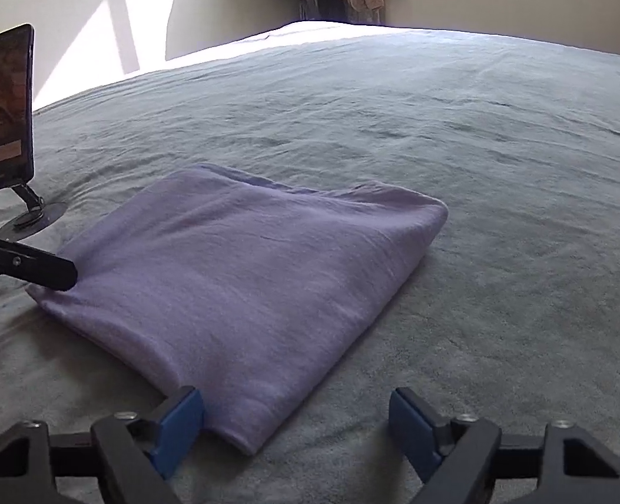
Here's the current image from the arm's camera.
Is the point at <300, 105> in excess of 120 cm from the lens? Write 1 for yes and 0 for no.
Answer: 0
the point at <2, 245> vs the point at <409, 52>, which is further away
Reply in plain English.
Answer: The point at <409, 52> lies farther out.
If I'm looking through this camera, how far away is the point at <23, 341>? [cm] Reply in plain English.
Answer: Its depth is about 20.4 cm.
Tell me the distance between the point at <300, 105> and the point at <23, 341>. [cm] Reply in plain English.
Answer: Looks like 44.8 cm.
Let me check the distance from the point at <57, 33> to the point at <2, 245>. [cm] Reply in plain English.
Answer: About 180.6 cm.
